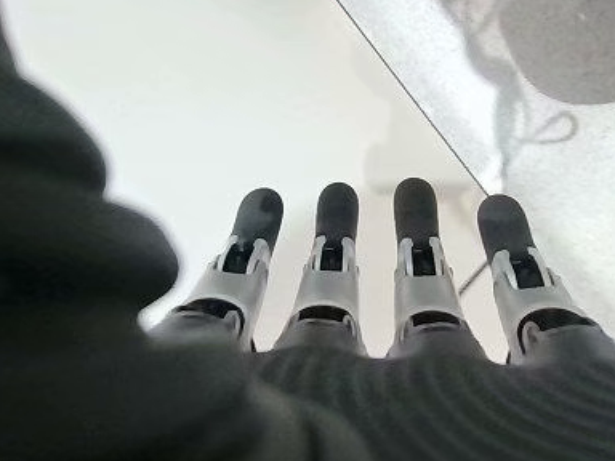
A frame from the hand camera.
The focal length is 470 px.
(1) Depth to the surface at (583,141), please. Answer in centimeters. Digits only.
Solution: 46.6
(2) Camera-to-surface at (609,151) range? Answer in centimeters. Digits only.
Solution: 45.5
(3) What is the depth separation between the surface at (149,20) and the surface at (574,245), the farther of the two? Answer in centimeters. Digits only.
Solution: 22.0
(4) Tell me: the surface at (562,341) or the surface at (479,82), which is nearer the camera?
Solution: surface at (562,341)
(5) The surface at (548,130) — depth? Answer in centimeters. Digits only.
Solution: 48.2
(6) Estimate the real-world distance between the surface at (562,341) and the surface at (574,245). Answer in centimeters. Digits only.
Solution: 46.7
